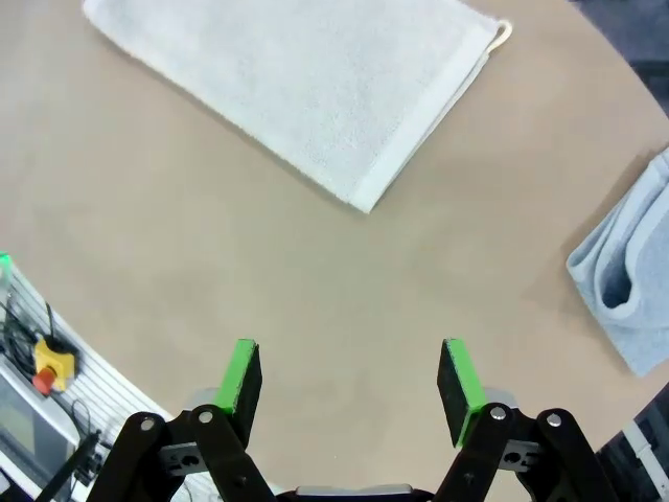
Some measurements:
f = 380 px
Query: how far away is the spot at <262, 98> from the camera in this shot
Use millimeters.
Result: 288 mm
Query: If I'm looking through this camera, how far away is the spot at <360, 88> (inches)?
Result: 10.9 in
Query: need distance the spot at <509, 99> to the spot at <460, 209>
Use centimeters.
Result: 10.1 cm
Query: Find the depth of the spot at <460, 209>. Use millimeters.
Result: 297 mm
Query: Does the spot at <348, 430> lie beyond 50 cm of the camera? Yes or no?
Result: no
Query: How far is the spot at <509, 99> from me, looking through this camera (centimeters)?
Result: 26.4 cm
